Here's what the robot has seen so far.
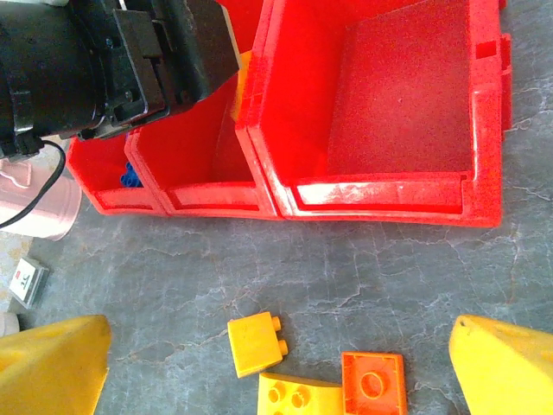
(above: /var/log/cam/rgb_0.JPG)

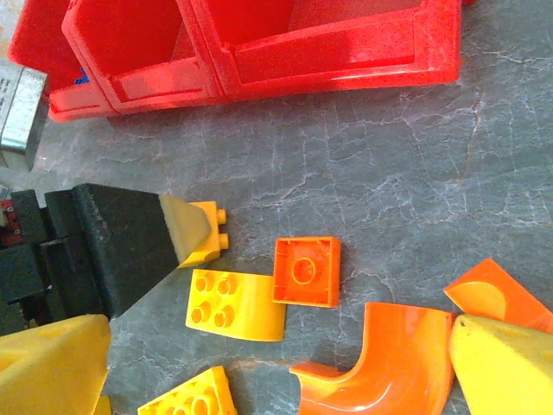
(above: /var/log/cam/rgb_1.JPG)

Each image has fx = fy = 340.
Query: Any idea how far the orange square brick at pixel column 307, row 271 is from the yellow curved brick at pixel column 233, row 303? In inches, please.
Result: approximately 1.6 inches
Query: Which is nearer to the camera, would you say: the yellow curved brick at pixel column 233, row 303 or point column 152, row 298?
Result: the yellow curved brick at pixel column 233, row 303
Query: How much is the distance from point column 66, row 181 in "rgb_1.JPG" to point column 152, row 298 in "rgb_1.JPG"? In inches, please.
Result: approximately 7.8 inches
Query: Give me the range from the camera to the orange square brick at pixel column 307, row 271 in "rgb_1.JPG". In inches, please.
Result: approximately 6.4 inches
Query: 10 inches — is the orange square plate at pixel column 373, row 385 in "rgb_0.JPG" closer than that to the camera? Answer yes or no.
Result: yes
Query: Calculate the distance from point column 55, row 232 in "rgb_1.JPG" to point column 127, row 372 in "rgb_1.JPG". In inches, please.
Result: approximately 5.3 inches
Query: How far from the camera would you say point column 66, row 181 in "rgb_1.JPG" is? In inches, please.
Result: approximately 13.8 inches
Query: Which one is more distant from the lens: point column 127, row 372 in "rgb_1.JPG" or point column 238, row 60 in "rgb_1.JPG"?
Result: point column 127, row 372 in "rgb_1.JPG"
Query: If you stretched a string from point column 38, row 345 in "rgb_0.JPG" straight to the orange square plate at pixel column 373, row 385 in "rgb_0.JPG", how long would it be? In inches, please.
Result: approximately 6.5 inches
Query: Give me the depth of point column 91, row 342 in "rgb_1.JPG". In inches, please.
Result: approximately 3.3 inches
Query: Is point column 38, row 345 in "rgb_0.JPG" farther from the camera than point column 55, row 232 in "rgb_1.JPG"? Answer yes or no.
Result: no
